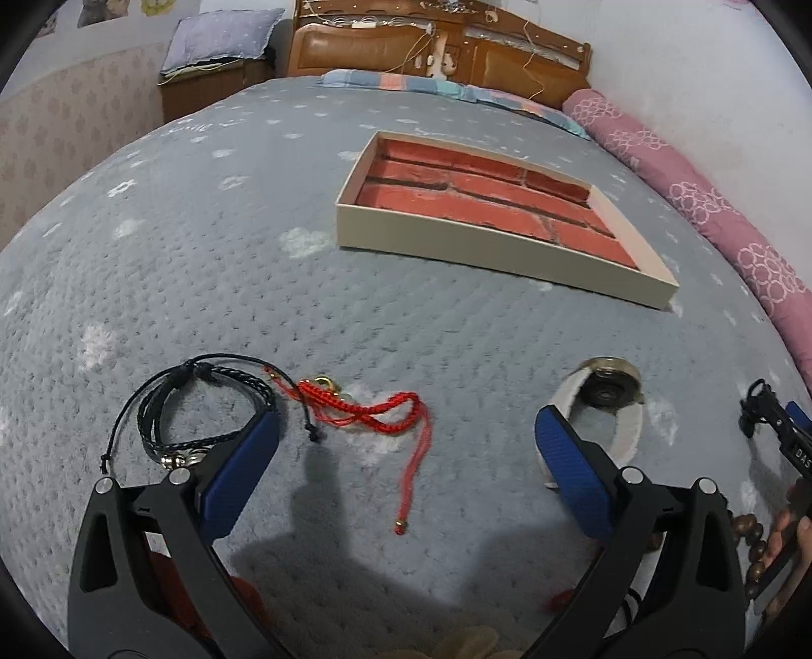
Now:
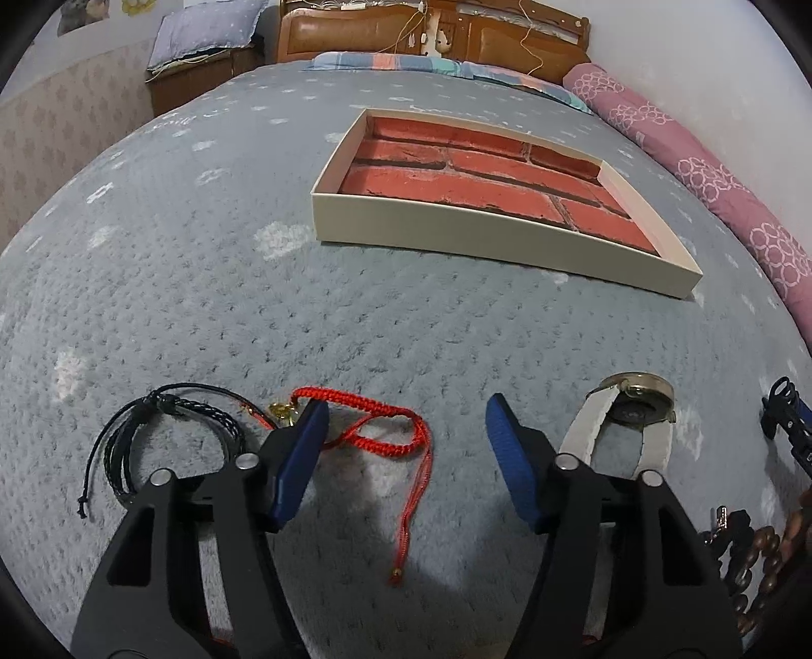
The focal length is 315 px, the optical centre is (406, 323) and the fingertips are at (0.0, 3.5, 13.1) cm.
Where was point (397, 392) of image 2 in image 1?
[405, 367]
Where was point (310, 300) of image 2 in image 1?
[331, 294]
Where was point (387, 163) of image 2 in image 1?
[396, 182]
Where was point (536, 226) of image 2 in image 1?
[526, 242]
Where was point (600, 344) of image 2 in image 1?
[578, 341]
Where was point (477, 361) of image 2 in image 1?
[472, 347]
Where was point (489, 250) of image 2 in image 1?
[484, 260]
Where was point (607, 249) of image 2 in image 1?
[590, 263]
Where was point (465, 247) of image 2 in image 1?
[463, 257]
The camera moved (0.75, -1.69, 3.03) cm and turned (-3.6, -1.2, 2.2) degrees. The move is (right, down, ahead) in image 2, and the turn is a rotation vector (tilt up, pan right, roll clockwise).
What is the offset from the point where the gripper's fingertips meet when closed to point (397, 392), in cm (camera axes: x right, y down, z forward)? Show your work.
In image 1: (405, 367)
Lens distortion: small
Corrected for the turn = (405, 367) rotated by (3.6, 1.2, -2.2) degrees = (413, 347)
Disparity in y = 347 - 392 = -45 px
Pixels from centre = 347 - 323 = 24 px
Depth = (focal length · move down - pixels from centre · move ahead) / disparity = (315 · (-1.69) - 24 · 3.03) / (-45) = (-532.35 - 72.72) / (-45) = -605.07 / (-45) = 13.4 cm
Right of the camera = (x - centre x) · depth / focal length = (397 - 406) · 13.4 / 315 = -0.4 cm
Down from the camera = (y - centre y) · depth / focal length = (392 - 323) · 13.4 / 315 = 2.9 cm
Offset = (right, down, depth) - fingertips = (-0.4, 2.9, 13.4) - (0.0, 3.5, 13.1) = (-0.4, -0.6, 0.3) cm
Would the fingertips close on that exact spot? yes
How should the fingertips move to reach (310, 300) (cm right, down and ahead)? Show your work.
In image 1: (331, 294)
Lens distortion: small
Corrected for the turn = (331, 294) rotated by (3.6, 1.2, -2.2) degrees = (336, 277)
Disparity in x = 336 - 310 = 26 px
Pixels from centre = 336 - 406 = -70 px
Depth = (focal length · move right - pixels from centre · move ahead) / disparity = (315 · 0.75 - (-70) · 3.03) / 26 = (236.25 - (-212.1)) / 26 = 448.35 / 26 = 17.2 cm
Right of the camera ≈ -5.4 cm
Down from the camera ≈ -1.3 cm
Offset = (right, down, depth) - fingertips = (-5.4, -1.3, 17.2) - (0.0, 3.5, 13.1) = (-5.4, -4.8, 4.1) cm
Would the fingertips close on that exact spot? no
